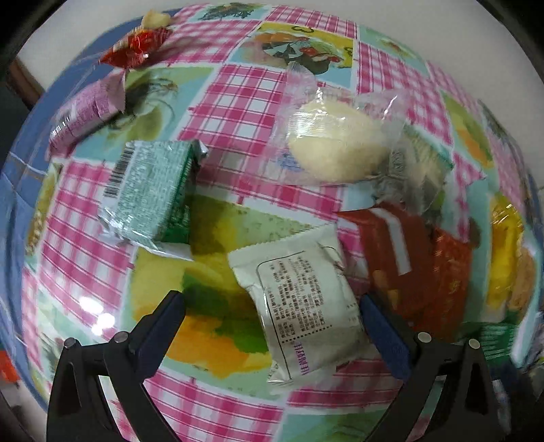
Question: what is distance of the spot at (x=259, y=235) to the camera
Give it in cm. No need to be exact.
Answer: I'd estimate 12 cm.

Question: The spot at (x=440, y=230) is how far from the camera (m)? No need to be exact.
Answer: Somewhere near 0.12 m.

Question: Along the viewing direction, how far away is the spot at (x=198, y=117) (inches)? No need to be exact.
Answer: Estimated at 5 in.

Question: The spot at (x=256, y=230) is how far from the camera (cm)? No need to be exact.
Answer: It's roughly 12 cm from the lens.

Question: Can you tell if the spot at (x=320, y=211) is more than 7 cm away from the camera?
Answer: Yep

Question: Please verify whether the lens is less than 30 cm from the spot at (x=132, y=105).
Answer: Yep

